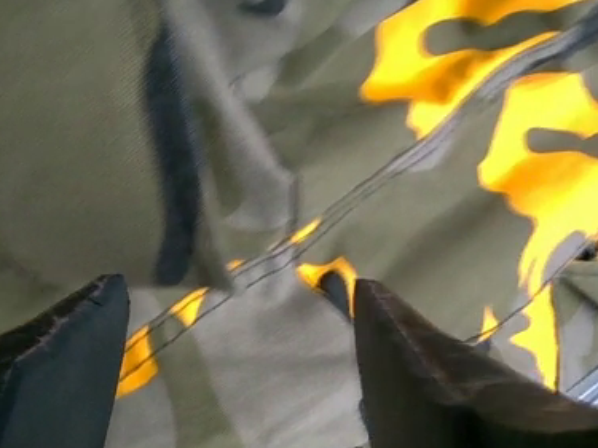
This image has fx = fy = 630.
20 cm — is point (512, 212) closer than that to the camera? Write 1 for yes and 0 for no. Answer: 0
